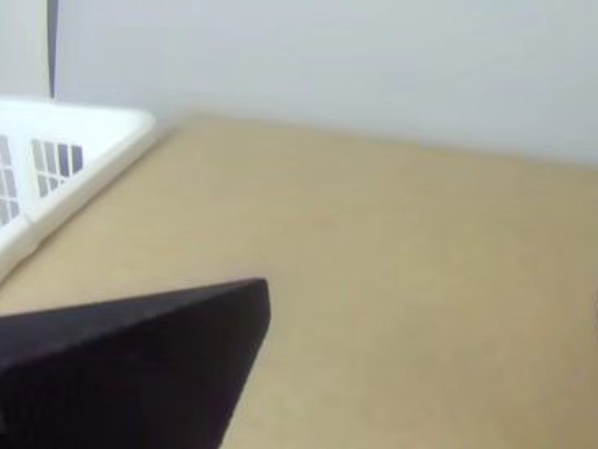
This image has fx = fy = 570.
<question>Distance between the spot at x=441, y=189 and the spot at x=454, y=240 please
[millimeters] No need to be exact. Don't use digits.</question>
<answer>seventy-nine millimetres</answer>
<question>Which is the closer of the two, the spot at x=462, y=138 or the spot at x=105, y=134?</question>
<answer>the spot at x=105, y=134</answer>
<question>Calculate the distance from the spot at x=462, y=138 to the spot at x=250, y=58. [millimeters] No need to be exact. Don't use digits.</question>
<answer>three hundred sixteen millimetres</answer>
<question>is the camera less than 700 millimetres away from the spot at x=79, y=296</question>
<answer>yes</answer>
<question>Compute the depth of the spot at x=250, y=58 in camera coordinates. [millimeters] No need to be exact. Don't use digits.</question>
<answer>seven hundred sixty-nine millimetres</answer>
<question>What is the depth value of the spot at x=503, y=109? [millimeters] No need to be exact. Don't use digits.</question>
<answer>seven hundred three millimetres</answer>
